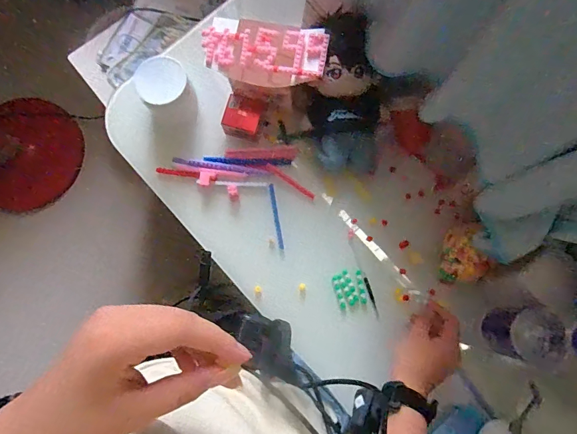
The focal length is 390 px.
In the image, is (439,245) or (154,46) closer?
(439,245)

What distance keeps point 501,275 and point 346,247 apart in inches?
8.23

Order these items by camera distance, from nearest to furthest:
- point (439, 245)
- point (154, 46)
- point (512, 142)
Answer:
point (512, 142) < point (439, 245) < point (154, 46)

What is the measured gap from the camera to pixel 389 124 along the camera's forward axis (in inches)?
21.88

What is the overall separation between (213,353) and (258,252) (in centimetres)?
36.8

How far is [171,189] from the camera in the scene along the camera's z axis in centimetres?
60.9

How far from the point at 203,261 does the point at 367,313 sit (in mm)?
257

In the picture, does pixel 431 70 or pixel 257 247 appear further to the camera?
pixel 257 247

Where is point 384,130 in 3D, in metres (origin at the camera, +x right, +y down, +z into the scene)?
(0.140, -0.125, 0.561)

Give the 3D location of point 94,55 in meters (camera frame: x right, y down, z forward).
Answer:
(-0.405, -0.337, 0.806)

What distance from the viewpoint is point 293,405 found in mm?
366

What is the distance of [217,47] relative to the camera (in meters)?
0.54

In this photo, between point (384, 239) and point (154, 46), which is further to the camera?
point (154, 46)

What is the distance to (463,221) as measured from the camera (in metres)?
0.53

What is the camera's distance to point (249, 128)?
1.969 ft

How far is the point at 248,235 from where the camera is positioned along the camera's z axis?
1.954ft

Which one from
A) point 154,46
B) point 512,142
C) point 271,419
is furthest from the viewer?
point 154,46

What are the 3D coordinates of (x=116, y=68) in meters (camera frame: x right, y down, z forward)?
(-0.353, -0.304, 0.792)

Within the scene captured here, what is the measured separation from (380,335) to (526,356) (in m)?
0.17

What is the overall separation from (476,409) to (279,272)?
31.4 centimetres

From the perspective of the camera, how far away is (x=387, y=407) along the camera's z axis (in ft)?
1.44

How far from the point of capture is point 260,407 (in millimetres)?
337

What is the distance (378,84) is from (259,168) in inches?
8.34
